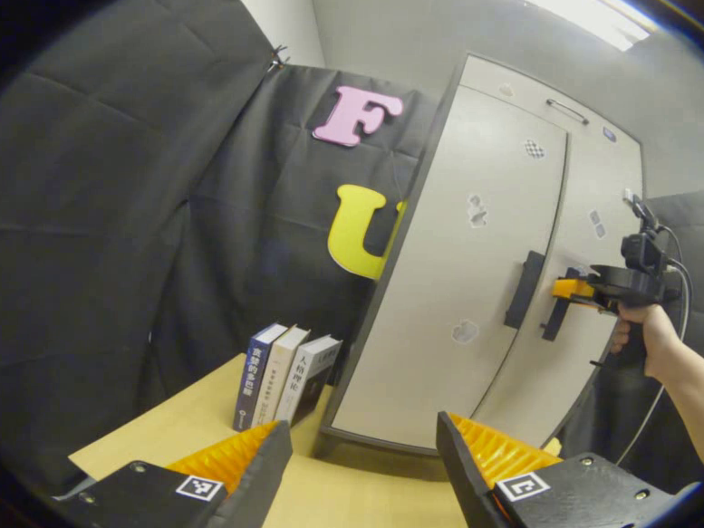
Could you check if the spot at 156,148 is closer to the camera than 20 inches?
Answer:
No.
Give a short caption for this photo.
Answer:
Gripper facing a pale cabinet and books
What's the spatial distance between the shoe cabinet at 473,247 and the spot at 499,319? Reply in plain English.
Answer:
Somewhere around 6 inches.
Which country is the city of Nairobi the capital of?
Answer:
Kenya
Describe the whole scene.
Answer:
A pale cabinet with dark handles stands on a light wooden surface, with three upright books to its left. Dark cloth hangs behind, with a pink letter and a yellow letter on it. On the right a hand holds a black and orange gripper near the cabinet, and two more gripper jaws show at the bottom.
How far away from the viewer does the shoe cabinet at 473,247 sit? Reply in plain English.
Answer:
It's about 19 inches away.
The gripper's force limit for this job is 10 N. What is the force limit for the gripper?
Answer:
10 N
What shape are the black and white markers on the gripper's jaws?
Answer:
The markers are square.
